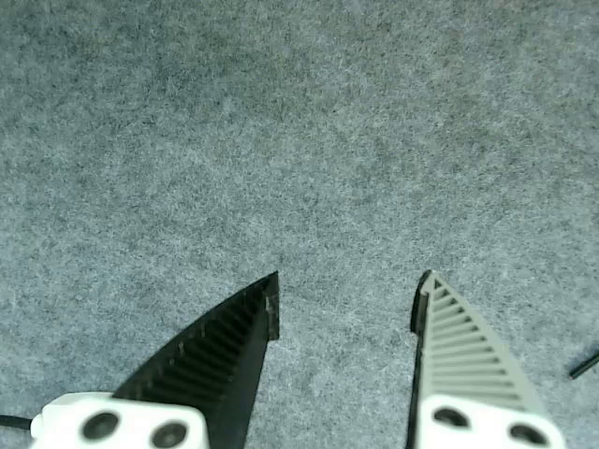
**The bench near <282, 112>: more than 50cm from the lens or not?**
nope

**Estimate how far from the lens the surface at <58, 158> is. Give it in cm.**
approx. 20.9cm

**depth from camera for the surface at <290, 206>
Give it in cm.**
approx. 20.5cm

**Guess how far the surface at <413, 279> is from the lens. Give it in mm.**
approx. 206mm

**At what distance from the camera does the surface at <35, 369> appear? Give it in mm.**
approx. 223mm

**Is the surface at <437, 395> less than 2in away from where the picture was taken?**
nope

